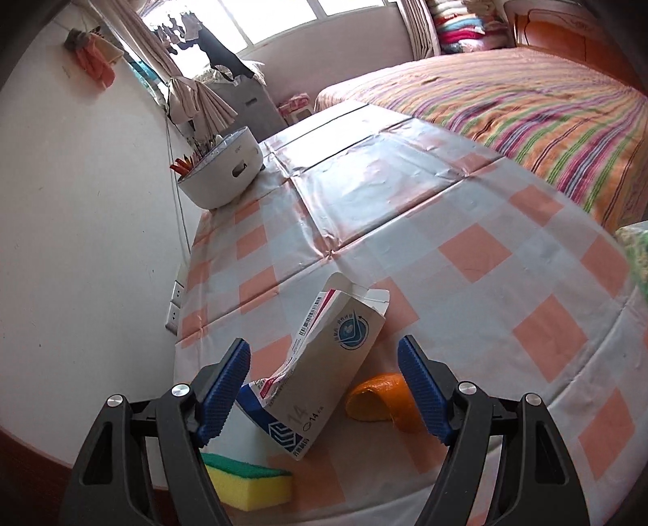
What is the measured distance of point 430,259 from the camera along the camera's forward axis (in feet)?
0.74

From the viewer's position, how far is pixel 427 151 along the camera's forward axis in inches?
13.44

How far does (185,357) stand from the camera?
28.6 cm

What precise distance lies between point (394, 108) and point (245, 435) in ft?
2.49

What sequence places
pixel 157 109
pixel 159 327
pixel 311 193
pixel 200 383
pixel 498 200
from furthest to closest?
pixel 157 109 > pixel 159 327 > pixel 311 193 > pixel 498 200 > pixel 200 383

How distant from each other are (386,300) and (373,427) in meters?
0.11

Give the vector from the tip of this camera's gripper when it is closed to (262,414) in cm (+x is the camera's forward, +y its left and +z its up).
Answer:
(3.3, 4.7, -7.0)

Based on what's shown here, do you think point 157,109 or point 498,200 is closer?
point 498,200

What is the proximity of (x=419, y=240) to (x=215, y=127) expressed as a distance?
5.183ft

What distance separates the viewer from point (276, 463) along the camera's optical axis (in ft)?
0.54

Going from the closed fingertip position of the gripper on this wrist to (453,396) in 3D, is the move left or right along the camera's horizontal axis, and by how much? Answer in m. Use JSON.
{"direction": "right", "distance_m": 0.046}

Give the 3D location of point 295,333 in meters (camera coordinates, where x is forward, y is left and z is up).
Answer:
(0.242, 0.029, -0.058)

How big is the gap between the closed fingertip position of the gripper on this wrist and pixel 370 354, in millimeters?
83

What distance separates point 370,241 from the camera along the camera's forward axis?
0.902ft

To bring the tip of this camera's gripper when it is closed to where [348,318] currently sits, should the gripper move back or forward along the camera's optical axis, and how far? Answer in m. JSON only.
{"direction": "forward", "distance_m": 0.038}

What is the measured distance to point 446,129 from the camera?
0.37 meters

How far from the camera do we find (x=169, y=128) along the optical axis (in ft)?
3.27

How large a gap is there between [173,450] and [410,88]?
90.0cm

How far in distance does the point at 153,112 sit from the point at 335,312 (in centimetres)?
145.8

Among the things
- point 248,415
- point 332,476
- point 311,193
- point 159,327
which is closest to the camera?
point 332,476

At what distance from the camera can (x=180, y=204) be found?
839 millimetres

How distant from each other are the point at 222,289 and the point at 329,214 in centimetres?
18.6

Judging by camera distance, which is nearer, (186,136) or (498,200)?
(498,200)

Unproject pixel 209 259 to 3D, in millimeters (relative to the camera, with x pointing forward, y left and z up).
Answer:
(412, 205, 28)

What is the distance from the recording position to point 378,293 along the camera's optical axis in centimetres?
22.6

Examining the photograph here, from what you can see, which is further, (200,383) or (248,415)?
(248,415)

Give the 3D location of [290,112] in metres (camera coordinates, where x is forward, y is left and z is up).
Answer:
(1.828, 0.294, 1.417)
